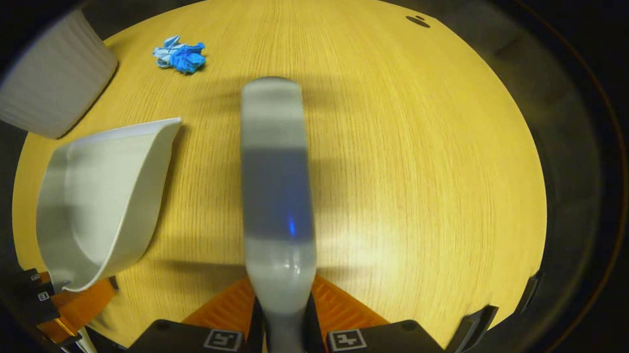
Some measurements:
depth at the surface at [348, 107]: 17.9 cm
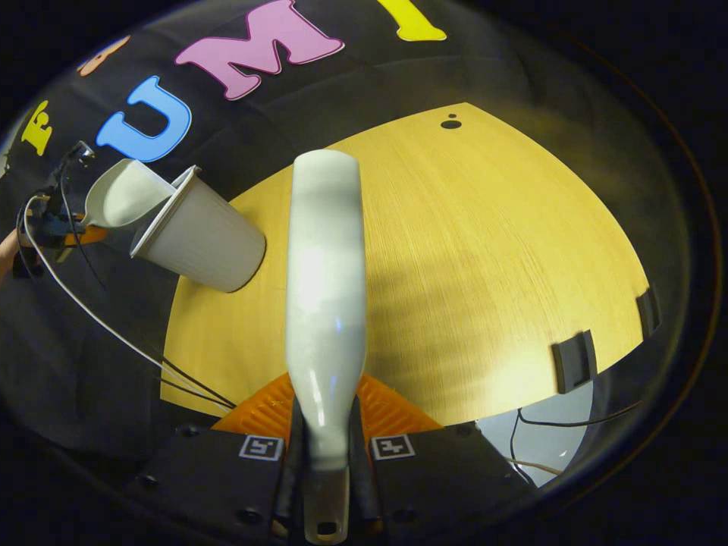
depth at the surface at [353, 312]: 10.2 cm
